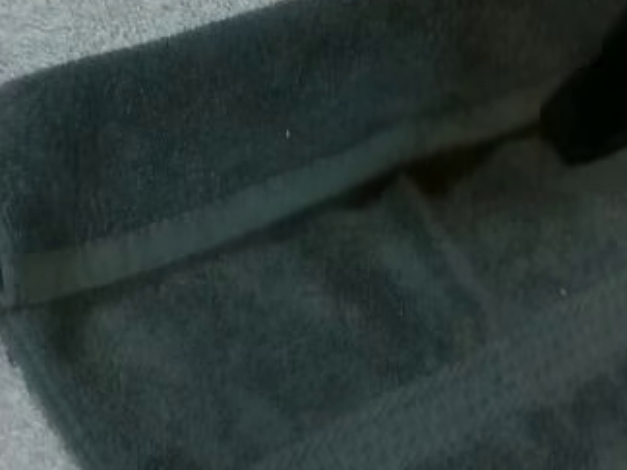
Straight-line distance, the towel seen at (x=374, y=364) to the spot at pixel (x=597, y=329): 8 cm.
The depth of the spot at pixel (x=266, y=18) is 36 cm.
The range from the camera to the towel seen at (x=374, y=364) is 36 cm.
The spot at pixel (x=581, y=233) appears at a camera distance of 40 cm.
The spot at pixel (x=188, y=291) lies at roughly 34 cm from the camera.
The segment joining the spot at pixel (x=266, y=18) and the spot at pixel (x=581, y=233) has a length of 13 cm.
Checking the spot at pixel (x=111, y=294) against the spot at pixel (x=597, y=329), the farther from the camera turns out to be the spot at pixel (x=597, y=329).
